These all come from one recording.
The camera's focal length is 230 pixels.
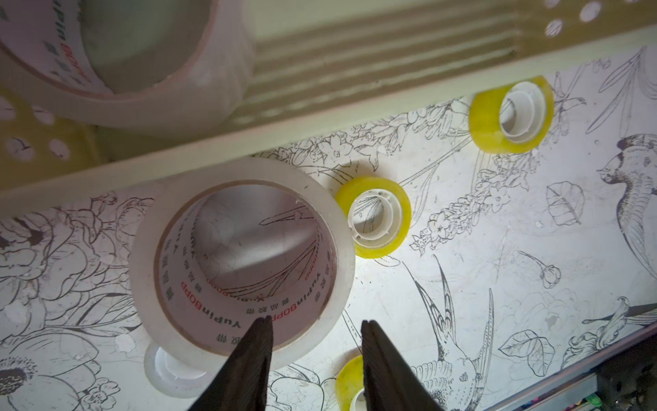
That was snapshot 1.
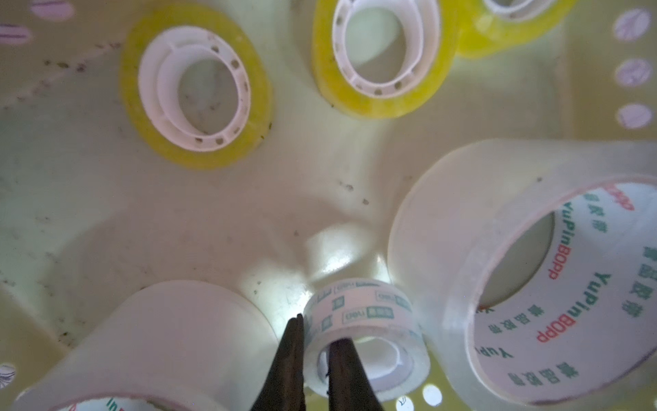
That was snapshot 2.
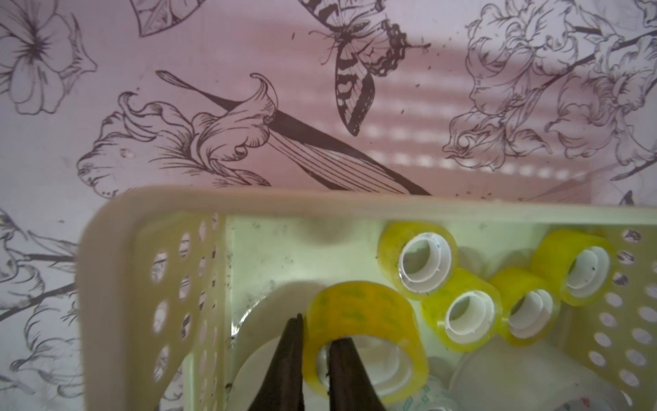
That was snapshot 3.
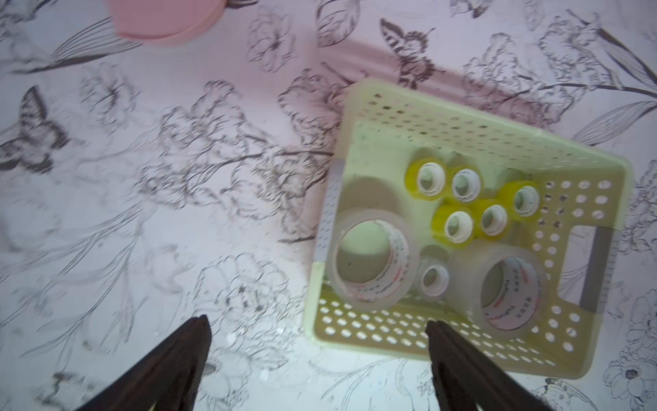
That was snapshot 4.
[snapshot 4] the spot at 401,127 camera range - 9.8 inches.
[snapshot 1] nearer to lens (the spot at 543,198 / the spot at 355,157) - The spot at 355,157.
